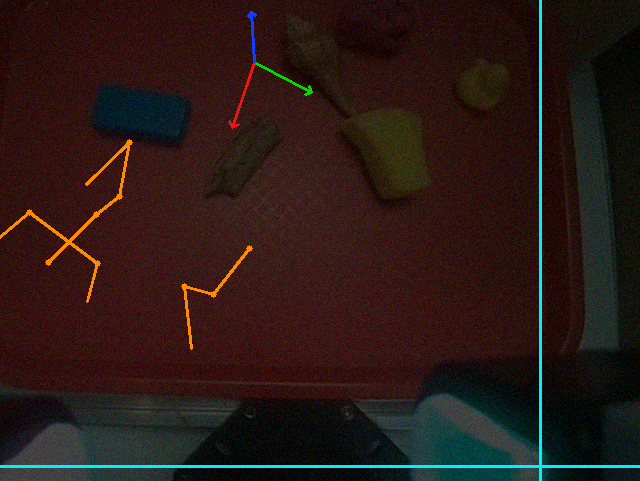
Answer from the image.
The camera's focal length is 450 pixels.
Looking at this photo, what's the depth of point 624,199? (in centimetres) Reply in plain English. Around 33.8 centimeters.
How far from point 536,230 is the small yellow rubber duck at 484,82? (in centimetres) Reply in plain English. Estimated: 10.7 centimeters.
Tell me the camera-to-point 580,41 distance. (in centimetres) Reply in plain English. Roughly 31.8 centimeters.
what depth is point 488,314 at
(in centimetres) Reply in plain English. I'd estimate 31.2 centimeters.
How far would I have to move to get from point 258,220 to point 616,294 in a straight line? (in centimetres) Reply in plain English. I'd say 26.3 centimeters.
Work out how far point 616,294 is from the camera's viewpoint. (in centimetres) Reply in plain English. 33.8 centimeters, roughly.
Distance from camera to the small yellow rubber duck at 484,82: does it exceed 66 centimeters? no
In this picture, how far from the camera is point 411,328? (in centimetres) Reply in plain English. It's about 30.2 centimeters away.
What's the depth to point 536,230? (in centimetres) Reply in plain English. 32.6 centimeters, roughly.
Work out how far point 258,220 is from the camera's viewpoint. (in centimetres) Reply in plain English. 29.7 centimeters, roughly.
